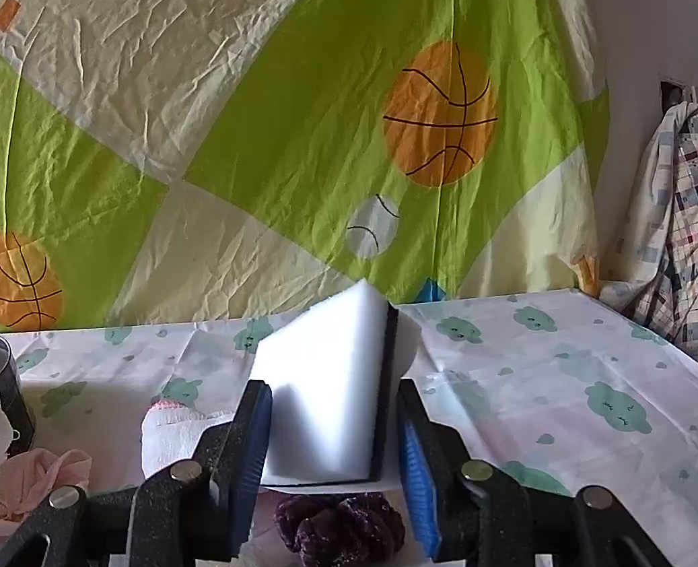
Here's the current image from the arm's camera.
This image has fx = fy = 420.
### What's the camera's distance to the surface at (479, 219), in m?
Approximately 0.462 m.

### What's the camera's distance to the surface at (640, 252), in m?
Approximately 0.460 m.

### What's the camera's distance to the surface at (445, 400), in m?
Approximately 0.301 m.

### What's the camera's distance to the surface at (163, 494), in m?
Approximately 0.064 m.

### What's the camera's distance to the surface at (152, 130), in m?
Approximately 0.377 m.

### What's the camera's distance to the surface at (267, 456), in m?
Approximately 0.115 m.

